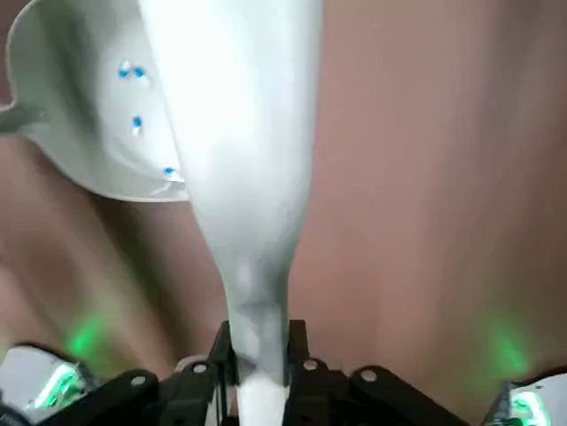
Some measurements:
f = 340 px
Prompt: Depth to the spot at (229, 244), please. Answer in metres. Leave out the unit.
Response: 0.111

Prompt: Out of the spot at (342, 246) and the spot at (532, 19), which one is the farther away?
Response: spot at (342, 246)

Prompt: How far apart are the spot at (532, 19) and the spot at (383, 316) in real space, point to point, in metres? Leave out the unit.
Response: 0.415

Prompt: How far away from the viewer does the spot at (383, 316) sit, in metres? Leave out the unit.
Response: 0.541

